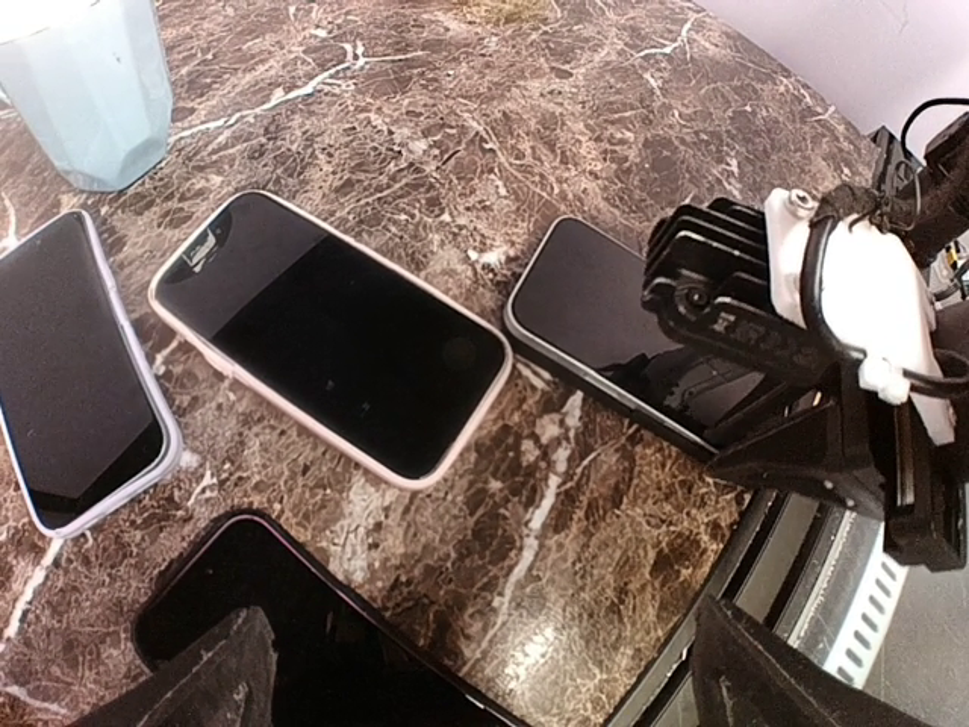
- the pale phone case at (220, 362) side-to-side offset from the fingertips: Left 4.0 inches
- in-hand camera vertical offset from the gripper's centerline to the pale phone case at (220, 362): Up 0.4 inches
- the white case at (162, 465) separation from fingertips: 5.5 inches
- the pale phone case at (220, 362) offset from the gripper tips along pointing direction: 4.3 inches
